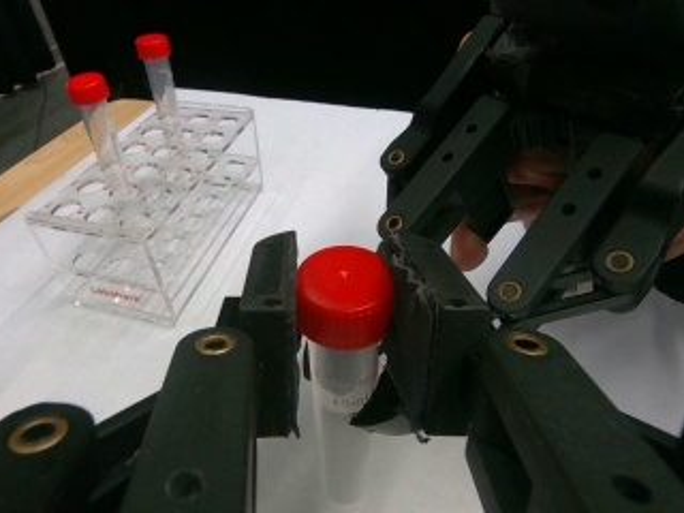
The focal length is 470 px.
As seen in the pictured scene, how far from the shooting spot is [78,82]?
0.817 feet

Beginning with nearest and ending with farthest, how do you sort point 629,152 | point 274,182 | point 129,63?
point 629,152, point 274,182, point 129,63

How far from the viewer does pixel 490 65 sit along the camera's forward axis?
0.453ft

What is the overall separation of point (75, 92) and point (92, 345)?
5.84 inches

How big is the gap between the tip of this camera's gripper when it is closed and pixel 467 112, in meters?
0.068

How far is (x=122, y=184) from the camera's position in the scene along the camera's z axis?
0.894 feet

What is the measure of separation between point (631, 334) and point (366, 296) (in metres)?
0.245

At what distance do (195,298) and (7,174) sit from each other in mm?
312

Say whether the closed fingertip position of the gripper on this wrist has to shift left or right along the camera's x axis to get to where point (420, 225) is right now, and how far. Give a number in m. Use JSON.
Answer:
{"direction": "right", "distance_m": 0.023}

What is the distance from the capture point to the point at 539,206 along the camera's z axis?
175 millimetres

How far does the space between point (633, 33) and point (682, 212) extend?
42 mm

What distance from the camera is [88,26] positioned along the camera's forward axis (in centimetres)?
118.9

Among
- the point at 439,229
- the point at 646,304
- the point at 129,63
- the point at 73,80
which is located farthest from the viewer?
the point at 129,63

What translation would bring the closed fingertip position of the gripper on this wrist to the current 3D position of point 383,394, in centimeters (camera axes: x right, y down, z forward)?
(1.1, 2.7, 0.5)

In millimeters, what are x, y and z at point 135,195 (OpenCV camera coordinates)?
(-124, -37, 269)

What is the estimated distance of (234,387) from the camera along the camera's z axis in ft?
0.198

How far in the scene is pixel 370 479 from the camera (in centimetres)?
21.7

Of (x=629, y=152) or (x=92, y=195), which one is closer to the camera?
(x=629, y=152)

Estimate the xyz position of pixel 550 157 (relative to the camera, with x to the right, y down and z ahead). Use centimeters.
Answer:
(6.6, -3.2, 15.3)

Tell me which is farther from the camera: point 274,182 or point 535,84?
point 274,182

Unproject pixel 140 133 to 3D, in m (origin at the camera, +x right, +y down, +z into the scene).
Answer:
(-0.145, -0.089, 0.322)

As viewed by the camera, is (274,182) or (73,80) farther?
(274,182)

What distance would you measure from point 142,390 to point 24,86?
2.470 metres

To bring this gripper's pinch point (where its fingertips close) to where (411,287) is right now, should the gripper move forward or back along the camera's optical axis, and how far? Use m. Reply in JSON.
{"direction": "back", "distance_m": 0.031}

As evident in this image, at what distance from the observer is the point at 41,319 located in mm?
286

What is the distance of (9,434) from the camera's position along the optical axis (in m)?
0.053

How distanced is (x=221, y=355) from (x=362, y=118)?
446 millimetres
